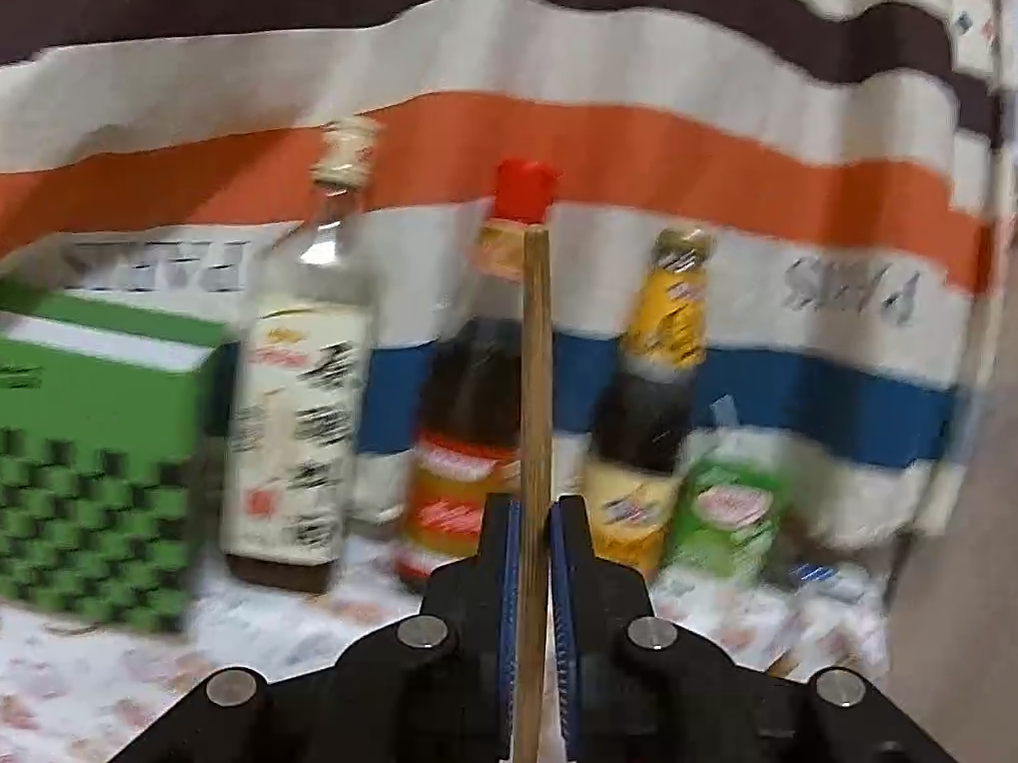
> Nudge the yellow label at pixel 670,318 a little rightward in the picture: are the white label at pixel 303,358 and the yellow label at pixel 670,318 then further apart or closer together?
Further apart.
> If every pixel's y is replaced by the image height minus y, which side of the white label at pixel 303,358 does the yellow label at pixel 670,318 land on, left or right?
Right.
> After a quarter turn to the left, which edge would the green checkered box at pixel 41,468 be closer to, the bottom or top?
Bottom.
